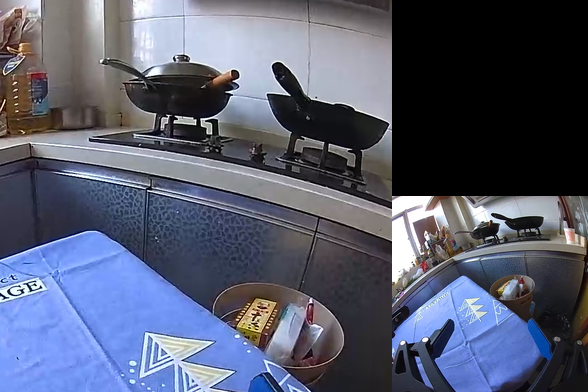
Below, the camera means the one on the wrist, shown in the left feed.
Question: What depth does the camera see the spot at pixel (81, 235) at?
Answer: 55.3 centimeters

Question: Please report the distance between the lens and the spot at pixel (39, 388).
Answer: 25.9 centimeters

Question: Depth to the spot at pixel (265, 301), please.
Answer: 55.5 centimeters

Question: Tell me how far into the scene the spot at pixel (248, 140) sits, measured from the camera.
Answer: 117.9 centimeters

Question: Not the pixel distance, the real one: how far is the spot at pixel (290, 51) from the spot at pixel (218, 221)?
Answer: 69.9 centimeters

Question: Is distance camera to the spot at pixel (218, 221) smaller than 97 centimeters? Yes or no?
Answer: Yes

